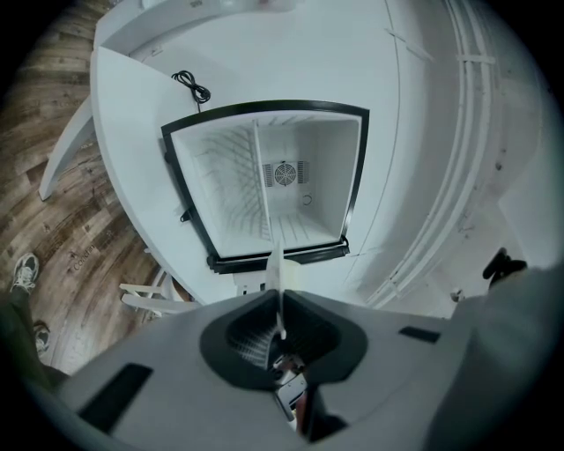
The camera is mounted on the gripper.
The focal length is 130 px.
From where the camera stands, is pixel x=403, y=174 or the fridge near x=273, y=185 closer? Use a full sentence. Measured from the camera, the closer of pixel x=403, y=174 and the fridge near x=273, y=185 is the fridge near x=273, y=185.
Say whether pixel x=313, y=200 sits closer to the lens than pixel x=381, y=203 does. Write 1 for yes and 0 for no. 1
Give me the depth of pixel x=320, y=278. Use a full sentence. The image puts pixel x=320, y=278 at a depth of 199.2 centimeters.
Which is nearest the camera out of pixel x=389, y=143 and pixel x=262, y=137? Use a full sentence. Checking pixel x=389, y=143 against pixel x=262, y=137, the one with less depth is pixel x=262, y=137.
